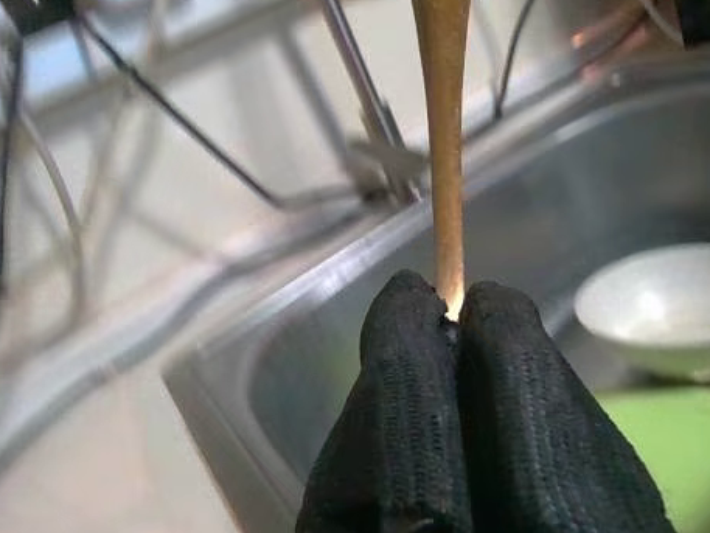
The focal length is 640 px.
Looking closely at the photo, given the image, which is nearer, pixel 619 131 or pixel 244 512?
pixel 244 512

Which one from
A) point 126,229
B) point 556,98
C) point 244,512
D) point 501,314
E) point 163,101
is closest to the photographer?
point 501,314

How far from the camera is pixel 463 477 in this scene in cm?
6.0

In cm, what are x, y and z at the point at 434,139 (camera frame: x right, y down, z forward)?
(1.4, -2.2, 11.0)

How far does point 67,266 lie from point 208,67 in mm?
199

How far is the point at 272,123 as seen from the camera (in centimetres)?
57.5

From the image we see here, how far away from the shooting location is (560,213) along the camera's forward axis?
595mm

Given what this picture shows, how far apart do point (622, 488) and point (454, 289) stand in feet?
0.185

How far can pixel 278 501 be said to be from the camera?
11.78 inches

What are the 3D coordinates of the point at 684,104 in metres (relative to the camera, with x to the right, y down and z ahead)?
(0.295, -0.145, 0.540)

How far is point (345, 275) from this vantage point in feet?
1.681

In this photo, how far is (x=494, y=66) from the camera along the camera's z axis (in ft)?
2.196

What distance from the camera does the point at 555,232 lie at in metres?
0.598

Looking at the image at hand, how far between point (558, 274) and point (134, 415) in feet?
1.308

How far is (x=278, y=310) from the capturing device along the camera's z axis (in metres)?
0.497

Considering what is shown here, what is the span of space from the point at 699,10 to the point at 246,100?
43.2 cm

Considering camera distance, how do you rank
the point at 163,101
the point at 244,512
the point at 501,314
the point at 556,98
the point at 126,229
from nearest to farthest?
the point at 501,314
the point at 244,512
the point at 163,101
the point at 126,229
the point at 556,98

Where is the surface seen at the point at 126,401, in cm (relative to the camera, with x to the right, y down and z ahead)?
(-16.6, 9.9, 47.0)

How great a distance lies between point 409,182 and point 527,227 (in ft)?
0.409

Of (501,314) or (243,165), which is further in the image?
(243,165)

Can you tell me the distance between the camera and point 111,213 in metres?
0.529

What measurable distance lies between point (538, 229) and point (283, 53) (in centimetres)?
28.5

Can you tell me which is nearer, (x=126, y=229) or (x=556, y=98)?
(x=126, y=229)
